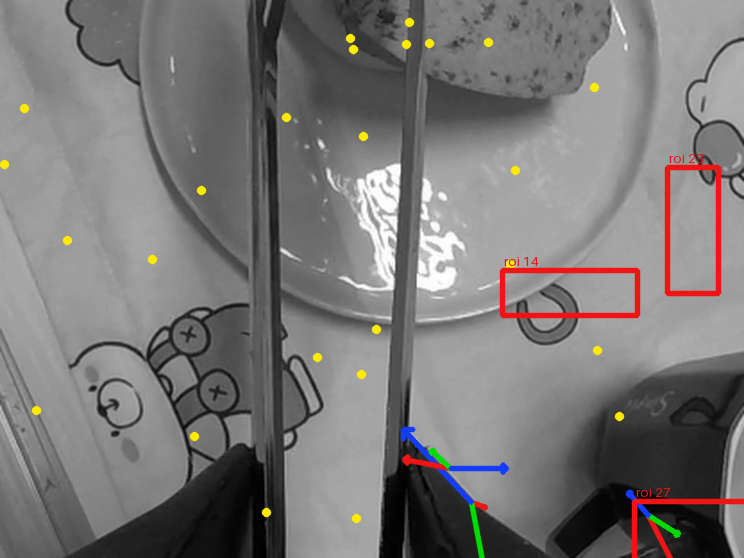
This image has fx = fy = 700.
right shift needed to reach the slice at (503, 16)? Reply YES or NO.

YES

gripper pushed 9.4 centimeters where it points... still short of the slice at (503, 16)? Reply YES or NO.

YES

